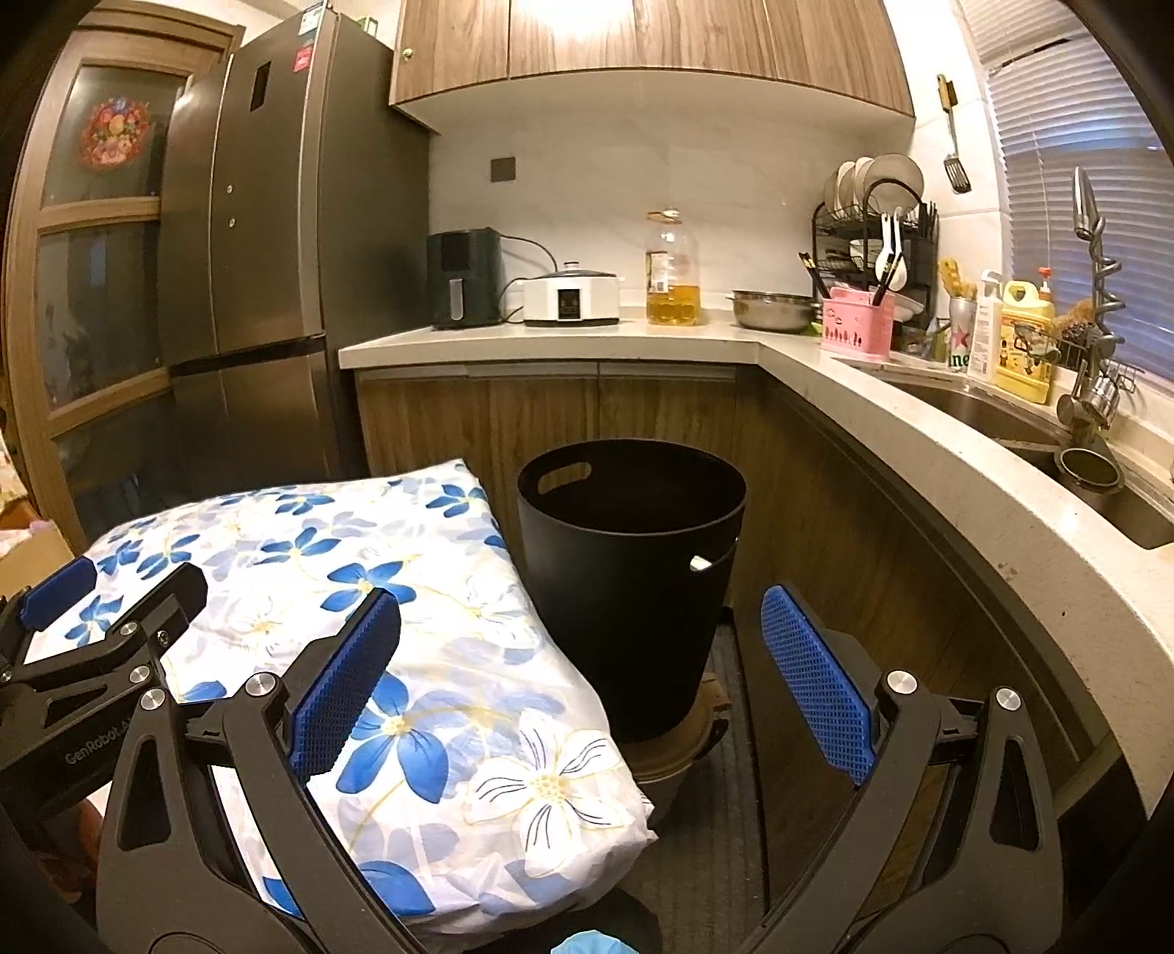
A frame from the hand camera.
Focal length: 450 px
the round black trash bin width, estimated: 18.5 centimeters.
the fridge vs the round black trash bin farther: The fridge.
